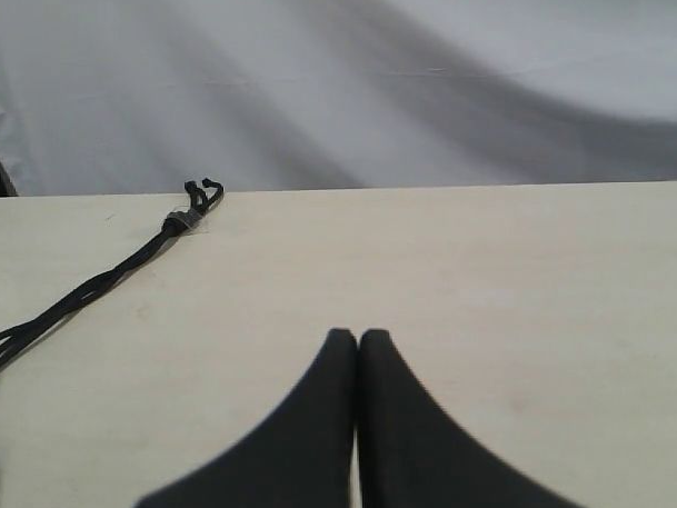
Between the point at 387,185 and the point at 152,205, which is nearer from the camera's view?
the point at 152,205

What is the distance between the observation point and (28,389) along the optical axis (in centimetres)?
43.4

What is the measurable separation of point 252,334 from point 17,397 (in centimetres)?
18.1

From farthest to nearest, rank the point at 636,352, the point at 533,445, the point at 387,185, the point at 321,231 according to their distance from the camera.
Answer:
1. the point at 387,185
2. the point at 321,231
3. the point at 636,352
4. the point at 533,445

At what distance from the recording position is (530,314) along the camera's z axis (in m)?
0.462

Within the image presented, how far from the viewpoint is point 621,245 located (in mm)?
545

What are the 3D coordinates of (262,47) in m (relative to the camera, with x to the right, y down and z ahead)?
(-0.132, -0.361, 0.945)

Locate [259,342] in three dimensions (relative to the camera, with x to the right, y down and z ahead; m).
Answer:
(-0.065, 0.074, 0.459)

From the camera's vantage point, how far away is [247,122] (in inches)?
40.47

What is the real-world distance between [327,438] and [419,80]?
92.5cm

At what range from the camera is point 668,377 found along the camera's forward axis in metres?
0.386

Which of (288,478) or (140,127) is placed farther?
(140,127)

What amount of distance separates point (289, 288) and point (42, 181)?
92.0 centimetres

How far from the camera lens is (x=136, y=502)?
0.336 metres

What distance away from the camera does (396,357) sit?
4.10 inches

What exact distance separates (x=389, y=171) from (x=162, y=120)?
0.450 meters

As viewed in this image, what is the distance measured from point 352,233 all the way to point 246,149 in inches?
20.25

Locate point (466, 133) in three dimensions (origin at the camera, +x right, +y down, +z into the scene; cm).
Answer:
(22.7, -21.4, 96.6)

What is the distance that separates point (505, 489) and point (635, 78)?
96.6 cm

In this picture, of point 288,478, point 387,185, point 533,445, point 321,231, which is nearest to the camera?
point 288,478

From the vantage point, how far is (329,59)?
0.937 m

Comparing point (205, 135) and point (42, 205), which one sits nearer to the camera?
point (42, 205)

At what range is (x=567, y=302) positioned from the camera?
470 millimetres
